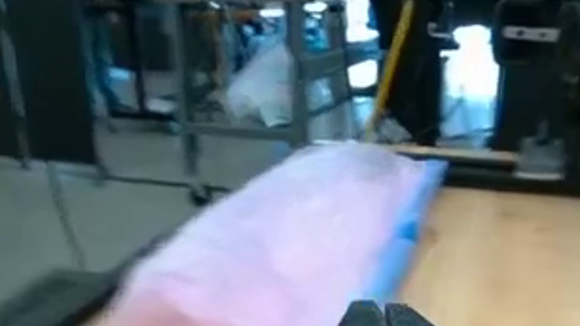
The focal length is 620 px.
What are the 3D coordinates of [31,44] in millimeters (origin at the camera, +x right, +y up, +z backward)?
(-1408, 636, -3557)

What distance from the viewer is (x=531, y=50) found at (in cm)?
56.0

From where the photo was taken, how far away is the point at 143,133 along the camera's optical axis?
4.42 m

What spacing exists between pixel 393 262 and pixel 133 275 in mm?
208

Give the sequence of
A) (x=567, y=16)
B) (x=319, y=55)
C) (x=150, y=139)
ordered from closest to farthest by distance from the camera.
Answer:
(x=567, y=16)
(x=319, y=55)
(x=150, y=139)

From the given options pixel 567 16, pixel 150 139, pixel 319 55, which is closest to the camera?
pixel 567 16

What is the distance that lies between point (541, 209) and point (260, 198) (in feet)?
0.98

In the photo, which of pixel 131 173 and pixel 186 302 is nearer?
pixel 186 302

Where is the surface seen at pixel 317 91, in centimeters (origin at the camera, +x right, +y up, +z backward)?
(16.0, 39.0, -350.3)

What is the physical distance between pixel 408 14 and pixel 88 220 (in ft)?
6.57

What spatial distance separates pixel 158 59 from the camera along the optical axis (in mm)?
4620

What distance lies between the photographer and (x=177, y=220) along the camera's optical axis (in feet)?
9.32

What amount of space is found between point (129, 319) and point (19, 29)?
3.49m

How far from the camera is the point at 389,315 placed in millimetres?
97

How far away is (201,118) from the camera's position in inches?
131.27

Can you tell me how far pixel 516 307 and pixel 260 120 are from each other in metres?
2.89

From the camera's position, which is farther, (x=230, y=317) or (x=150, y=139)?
(x=150, y=139)

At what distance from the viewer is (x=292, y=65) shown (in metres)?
3.12

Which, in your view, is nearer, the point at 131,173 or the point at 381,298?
the point at 381,298

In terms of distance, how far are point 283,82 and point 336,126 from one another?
54.2 centimetres

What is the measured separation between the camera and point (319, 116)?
362.8 centimetres

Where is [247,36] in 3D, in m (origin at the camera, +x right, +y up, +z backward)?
(-0.240, 0.726, -3.720)

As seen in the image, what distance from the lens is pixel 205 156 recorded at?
11.990ft
